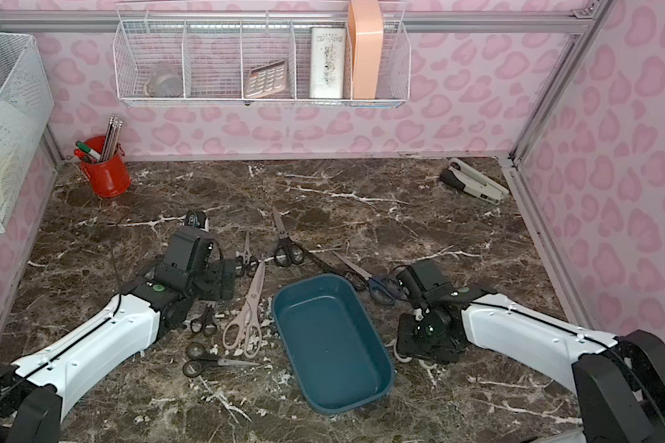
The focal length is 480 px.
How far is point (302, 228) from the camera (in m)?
1.10
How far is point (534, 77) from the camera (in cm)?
109.9
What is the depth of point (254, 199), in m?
1.15
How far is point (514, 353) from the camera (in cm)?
57.5
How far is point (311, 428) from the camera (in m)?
0.82
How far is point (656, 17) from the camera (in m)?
0.85
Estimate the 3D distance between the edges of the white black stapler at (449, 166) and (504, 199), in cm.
14.2
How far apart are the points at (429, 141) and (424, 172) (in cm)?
9.3
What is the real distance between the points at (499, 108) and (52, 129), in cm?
109.8
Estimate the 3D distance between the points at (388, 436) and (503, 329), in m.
0.34
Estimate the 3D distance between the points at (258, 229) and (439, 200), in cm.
43.6
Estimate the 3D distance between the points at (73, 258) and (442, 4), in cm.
93.7
